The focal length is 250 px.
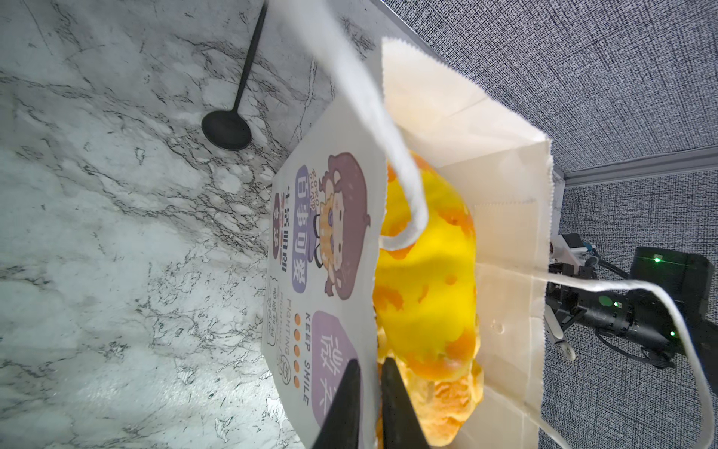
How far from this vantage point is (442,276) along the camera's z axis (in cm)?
13.3

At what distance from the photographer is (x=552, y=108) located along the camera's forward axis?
555 mm

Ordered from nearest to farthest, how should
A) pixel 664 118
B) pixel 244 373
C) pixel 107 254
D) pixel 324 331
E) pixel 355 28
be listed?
1. pixel 324 331
2. pixel 107 254
3. pixel 244 373
4. pixel 355 28
5. pixel 664 118

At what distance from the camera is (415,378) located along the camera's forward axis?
0.408 ft

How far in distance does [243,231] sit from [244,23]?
234 millimetres

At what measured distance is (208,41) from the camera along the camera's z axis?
0.281 m

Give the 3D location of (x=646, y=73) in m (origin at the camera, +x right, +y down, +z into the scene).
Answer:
(0.496, -0.262, 0.445)

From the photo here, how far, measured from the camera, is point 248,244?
0.999 ft

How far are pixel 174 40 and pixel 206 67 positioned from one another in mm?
34

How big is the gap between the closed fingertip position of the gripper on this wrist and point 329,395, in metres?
0.039

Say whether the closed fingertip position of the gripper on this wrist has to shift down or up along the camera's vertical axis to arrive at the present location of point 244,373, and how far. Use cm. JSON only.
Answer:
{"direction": "down", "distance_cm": 11.3}

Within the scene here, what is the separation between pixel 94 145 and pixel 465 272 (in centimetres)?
34.0

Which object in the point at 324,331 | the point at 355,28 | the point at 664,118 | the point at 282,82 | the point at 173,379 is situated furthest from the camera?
the point at 664,118

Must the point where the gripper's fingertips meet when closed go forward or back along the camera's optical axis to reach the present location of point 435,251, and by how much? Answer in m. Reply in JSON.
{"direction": "forward", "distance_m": 0.040}

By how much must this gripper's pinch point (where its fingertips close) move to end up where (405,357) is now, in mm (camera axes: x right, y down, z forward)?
(20, 9, 31)

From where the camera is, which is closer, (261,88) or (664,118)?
(261,88)

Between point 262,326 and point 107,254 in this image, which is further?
point 262,326

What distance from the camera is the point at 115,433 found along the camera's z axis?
9.64 inches

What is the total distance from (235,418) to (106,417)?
0.387ft

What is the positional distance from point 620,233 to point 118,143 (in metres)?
0.985

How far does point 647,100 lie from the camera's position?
0.490 meters

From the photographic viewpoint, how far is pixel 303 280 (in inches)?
6.49

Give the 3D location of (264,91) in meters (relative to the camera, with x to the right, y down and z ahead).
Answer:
(-0.129, -0.161, 0.313)

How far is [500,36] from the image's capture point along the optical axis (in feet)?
1.447

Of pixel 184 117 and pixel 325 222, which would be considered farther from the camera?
pixel 184 117

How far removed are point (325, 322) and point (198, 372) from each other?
0.819 feet

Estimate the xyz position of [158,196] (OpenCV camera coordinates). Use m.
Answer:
(-0.218, -0.032, 0.260)
